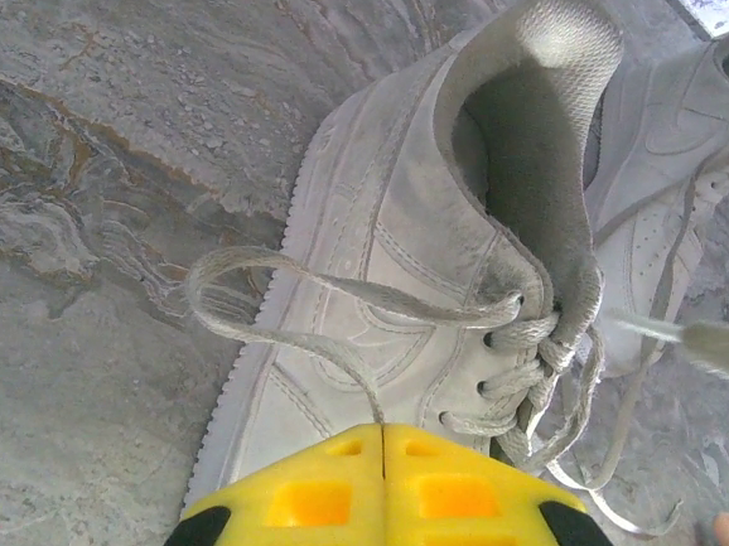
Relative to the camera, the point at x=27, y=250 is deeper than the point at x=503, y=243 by 2 cm.
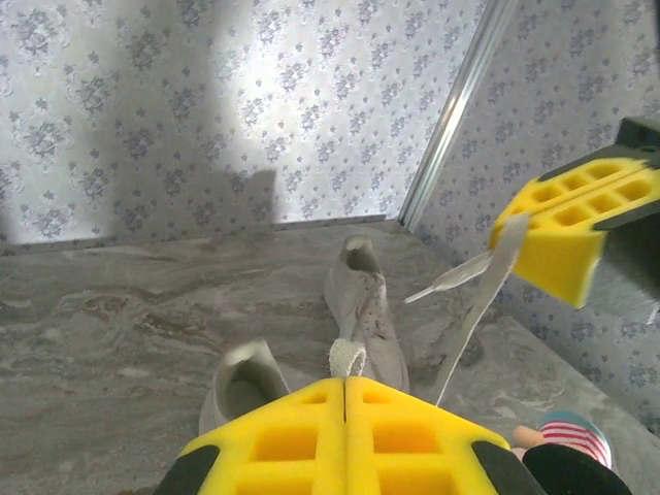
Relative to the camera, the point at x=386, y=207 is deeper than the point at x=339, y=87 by 29 cm.
